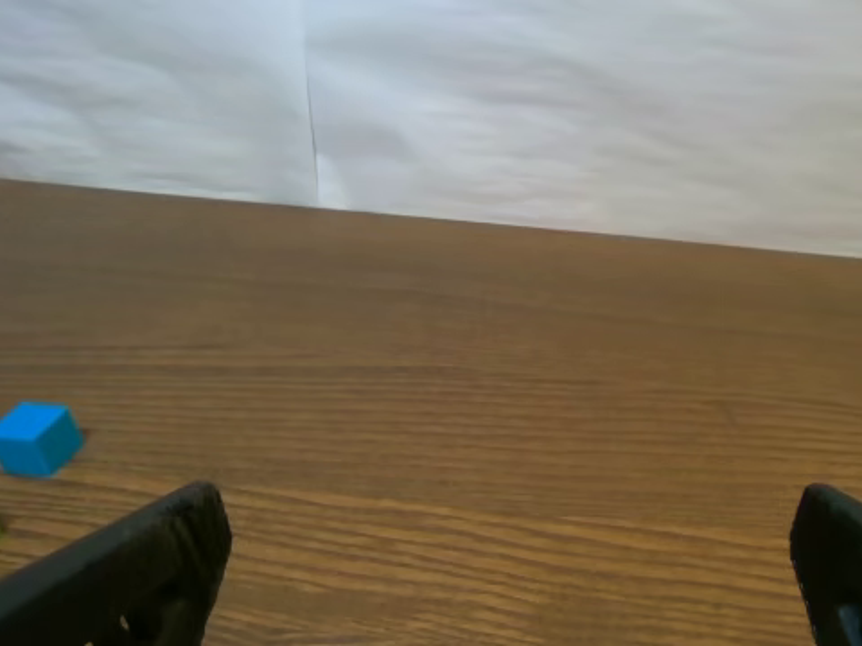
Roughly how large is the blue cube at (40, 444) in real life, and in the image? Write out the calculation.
Real span: about 4.1 cm
Edge pixels: (11, 409), (60, 469)
Span in the image = sqrt((60 - 11)^2 + (469 - 409)^2) = 77 px
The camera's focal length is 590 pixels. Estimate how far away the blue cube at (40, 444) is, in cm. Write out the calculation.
Depth = focal length * real span / span in the image = 590 * 4.1 / 77 = 31.4 cm
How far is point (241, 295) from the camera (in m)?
0.474
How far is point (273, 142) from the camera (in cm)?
59.7
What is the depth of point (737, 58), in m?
0.522
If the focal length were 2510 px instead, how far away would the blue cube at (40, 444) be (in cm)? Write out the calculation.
Depth = focal length * real span / span in the image = 2510 * 4.1 / 77 = 133.6 cm
